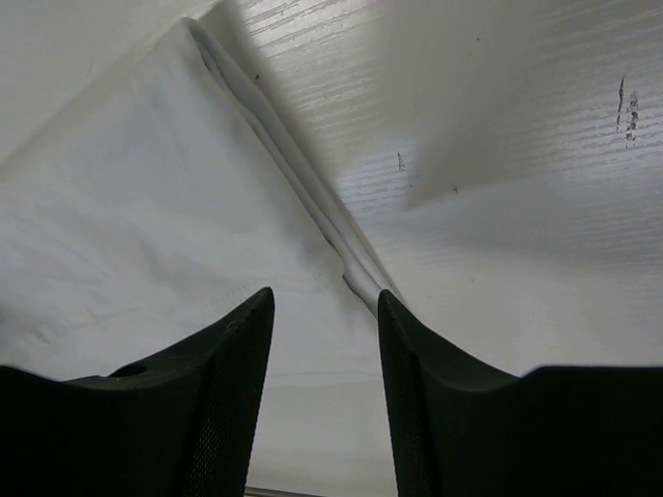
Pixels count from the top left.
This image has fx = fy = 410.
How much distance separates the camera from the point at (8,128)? about 19 centimetres
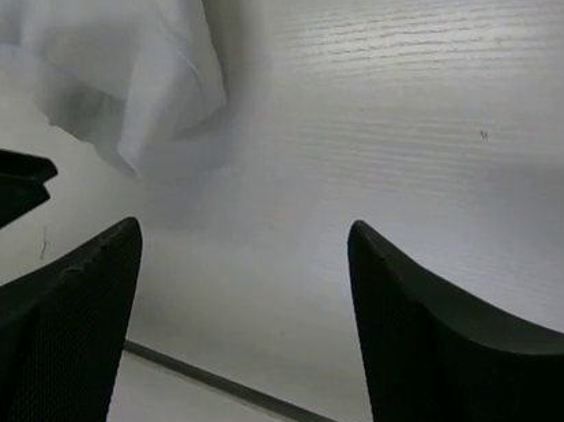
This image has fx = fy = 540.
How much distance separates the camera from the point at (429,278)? about 10 centimetres
